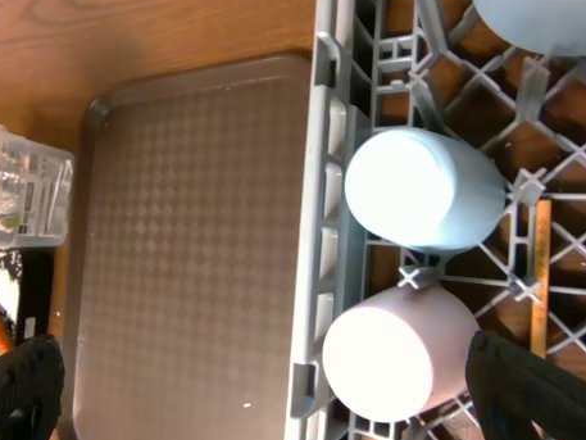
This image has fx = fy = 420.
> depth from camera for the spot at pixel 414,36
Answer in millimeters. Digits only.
307
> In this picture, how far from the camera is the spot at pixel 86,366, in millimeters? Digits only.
438
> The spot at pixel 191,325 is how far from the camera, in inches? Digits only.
15.1
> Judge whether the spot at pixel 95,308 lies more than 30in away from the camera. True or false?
false
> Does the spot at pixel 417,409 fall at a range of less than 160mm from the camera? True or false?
false
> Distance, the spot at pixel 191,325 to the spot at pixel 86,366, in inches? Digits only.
6.1
